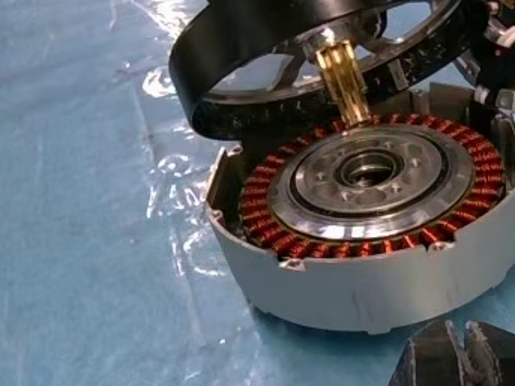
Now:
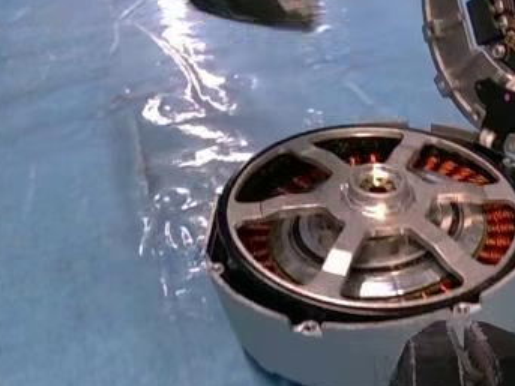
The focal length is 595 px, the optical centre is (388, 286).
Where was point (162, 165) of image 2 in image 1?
[165, 134]
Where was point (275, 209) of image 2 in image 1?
moved
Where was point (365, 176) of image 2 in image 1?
moved
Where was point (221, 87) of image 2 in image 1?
hidden
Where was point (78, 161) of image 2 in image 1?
[84, 133]
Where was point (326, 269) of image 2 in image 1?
moved
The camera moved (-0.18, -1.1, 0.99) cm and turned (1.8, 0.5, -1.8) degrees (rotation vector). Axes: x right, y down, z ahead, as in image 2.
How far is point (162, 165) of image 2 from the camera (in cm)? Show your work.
In image 1: (165, 134)
Lens distortion: small
Without the rotation = (165, 134) rotated by (-1.8, -0.5, 1.8) degrees = (165, 146)
Parallax in y = 146 - 165 = -19 px
Pixels from centre = 146 - 286 = -140 px
Depth = (focal length * move down - pixels from centre * move ahead) / parallax = (595 * (-1.1) - (-140) * 0.99) / (-19) = (-654.5 - (-138.6)) / (-19) = -515.9 / (-19) = 27.2 cm
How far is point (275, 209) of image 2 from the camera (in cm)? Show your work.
In image 1: it moved, so can't triangulate
Depth by eye: about 16.0 cm
